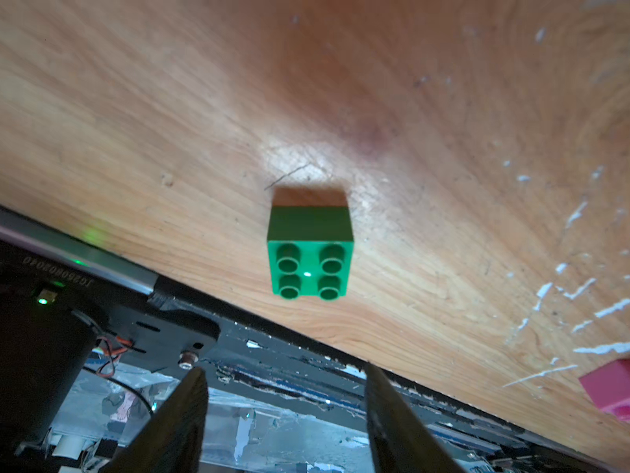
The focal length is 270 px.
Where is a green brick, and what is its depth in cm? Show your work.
Position in the image: (310, 256)
Edges: (309, 295), (310, 206)
Size in pixels = sqrt((310 - 309)^2 + (295 - 206)^2) = 89 px
Real size: about 3.4 cm
Distance from the camera = focal length * real size / size in pixels = 270 * 3.4 / 89 = 10.3 cm
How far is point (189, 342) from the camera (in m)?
0.179
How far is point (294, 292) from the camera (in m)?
0.110
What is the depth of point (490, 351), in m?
0.172
